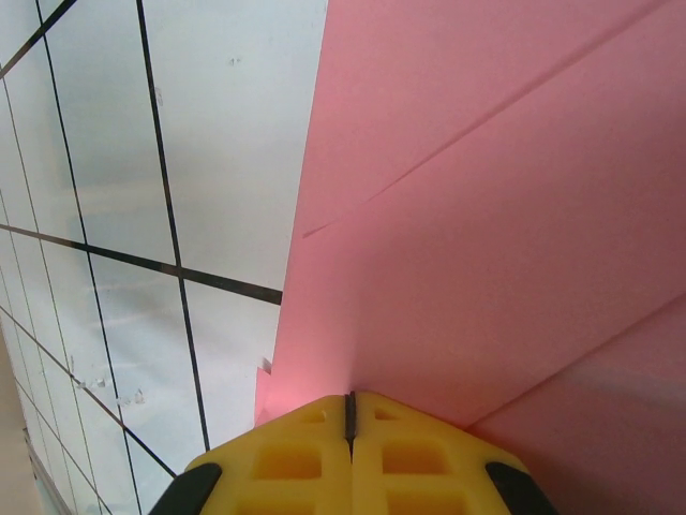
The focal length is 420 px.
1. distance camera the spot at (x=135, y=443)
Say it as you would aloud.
Twenty-two centimetres
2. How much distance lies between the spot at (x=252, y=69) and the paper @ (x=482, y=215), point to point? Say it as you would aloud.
Six centimetres
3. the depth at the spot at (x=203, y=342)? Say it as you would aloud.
Fourteen centimetres
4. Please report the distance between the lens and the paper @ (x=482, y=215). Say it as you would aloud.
Seven centimetres
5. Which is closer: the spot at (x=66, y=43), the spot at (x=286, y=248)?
The spot at (x=286, y=248)
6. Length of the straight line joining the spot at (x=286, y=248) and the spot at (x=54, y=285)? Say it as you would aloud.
Twenty-five centimetres
